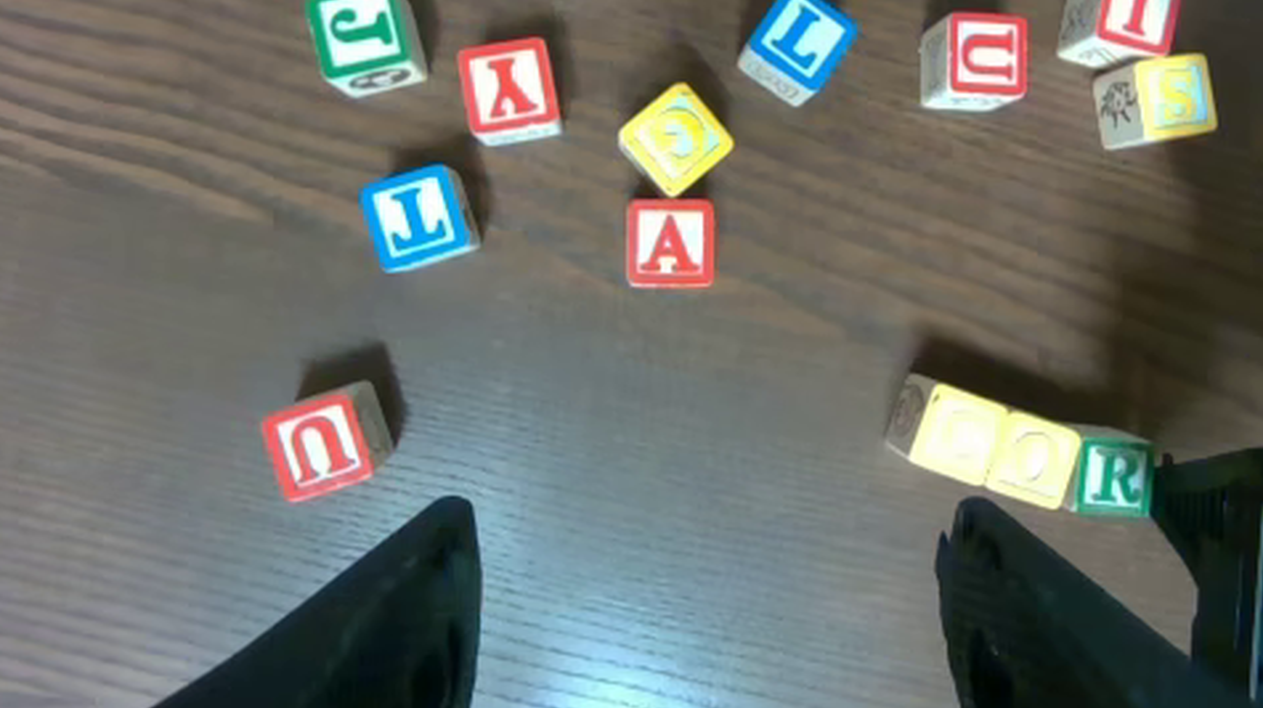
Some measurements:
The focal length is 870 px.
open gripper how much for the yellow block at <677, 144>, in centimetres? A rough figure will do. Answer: 3 centimetres
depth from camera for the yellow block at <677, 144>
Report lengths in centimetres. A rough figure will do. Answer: 30 centimetres
